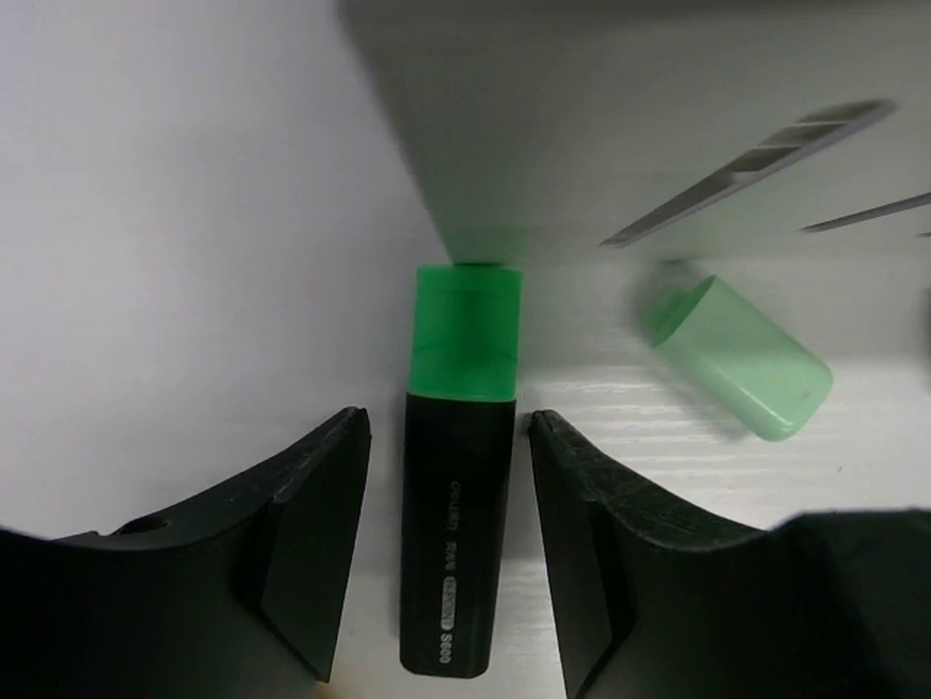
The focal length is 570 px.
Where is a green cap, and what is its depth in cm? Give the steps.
Location: (467, 316)
Opposite edges: (414, 330), (516, 335)
Span in the image = √((516 - 414)² + (335 - 330)²) = 102 px
Actual span ≈ 2.5 cm
Depth = focal length · actual span / span in the image = 570 · 2.5 / 102 = 14.0 cm
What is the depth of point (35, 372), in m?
0.152
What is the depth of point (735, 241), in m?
0.121
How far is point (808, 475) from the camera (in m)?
0.151
